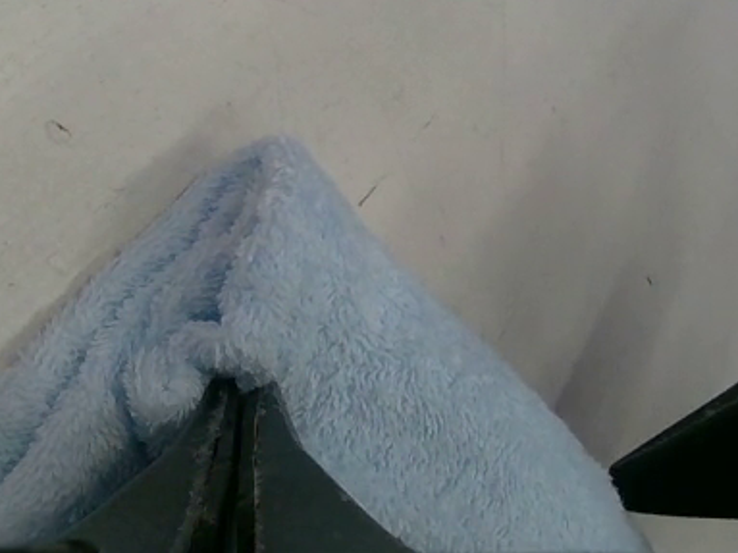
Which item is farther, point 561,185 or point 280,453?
point 561,185

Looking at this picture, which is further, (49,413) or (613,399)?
(613,399)

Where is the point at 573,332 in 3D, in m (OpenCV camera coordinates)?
(0.066, 0.018, 0.253)

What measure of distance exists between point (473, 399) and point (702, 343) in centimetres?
18.8

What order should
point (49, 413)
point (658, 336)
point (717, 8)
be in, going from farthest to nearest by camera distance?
point (717, 8)
point (658, 336)
point (49, 413)

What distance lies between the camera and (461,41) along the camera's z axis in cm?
23.1

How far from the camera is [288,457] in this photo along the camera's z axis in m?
0.10

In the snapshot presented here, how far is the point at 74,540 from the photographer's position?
0.244 ft

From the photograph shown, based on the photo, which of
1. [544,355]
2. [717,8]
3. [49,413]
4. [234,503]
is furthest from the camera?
[717,8]

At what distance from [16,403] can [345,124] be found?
10.7 cm

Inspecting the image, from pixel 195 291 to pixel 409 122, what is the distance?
9.3 cm

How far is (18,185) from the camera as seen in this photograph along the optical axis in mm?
135

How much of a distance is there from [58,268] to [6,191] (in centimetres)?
1.7

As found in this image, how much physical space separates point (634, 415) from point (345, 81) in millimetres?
159

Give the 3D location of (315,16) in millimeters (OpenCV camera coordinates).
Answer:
(-14, -67, 192)

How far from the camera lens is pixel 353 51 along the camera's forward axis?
0.654 feet

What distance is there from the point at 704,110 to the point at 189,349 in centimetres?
28.6

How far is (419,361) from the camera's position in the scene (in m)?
0.16

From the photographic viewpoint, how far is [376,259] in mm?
160

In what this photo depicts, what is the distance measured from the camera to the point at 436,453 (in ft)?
0.51

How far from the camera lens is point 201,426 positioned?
0.12 m

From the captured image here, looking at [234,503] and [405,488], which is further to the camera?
[405,488]

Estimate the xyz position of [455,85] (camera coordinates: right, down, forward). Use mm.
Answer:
(25, -57, 227)
